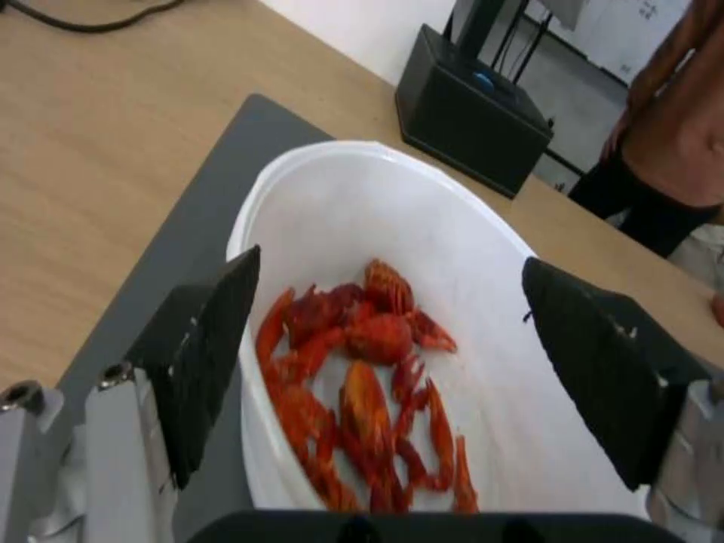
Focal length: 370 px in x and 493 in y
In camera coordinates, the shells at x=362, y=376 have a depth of twenty-two centimetres.
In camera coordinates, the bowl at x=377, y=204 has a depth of twenty-seven centimetres.
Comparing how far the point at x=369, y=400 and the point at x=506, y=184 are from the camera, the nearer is the point at x=369, y=400.
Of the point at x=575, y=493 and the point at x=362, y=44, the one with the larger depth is the point at x=362, y=44.
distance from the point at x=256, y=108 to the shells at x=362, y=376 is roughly twenty-nine centimetres
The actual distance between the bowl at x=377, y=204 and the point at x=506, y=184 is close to thirty-six centimetres.
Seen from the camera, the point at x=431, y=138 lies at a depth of fifty-one centimetres.
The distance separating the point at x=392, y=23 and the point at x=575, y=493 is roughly fifty-five centimetres.
